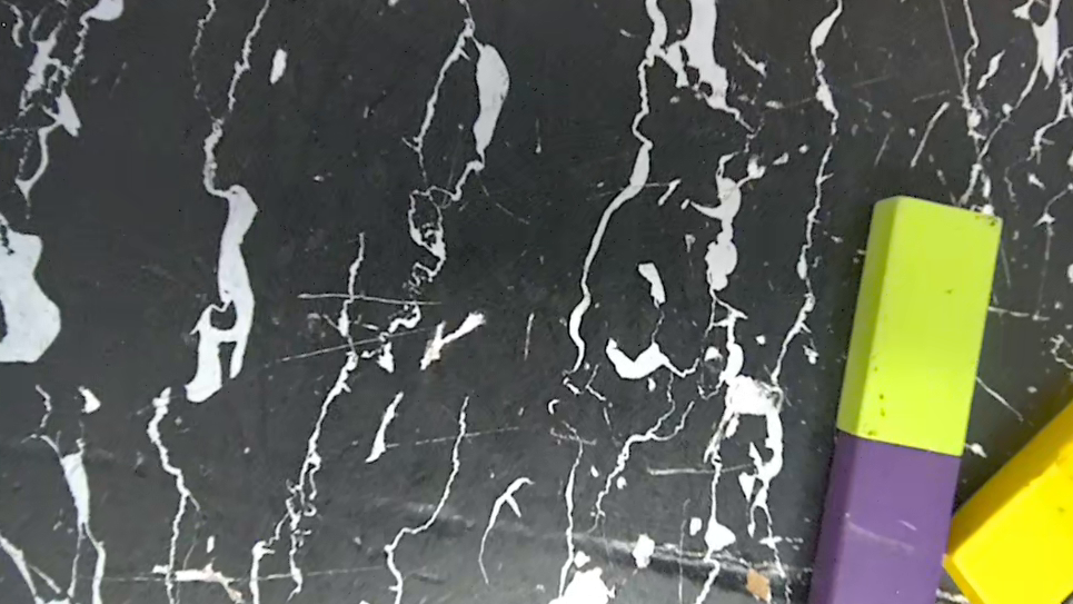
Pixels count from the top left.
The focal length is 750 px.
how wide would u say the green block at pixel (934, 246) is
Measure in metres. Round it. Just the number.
0.03
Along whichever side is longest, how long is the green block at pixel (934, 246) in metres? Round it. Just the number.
0.06
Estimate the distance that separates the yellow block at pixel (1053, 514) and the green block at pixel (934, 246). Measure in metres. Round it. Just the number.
0.07
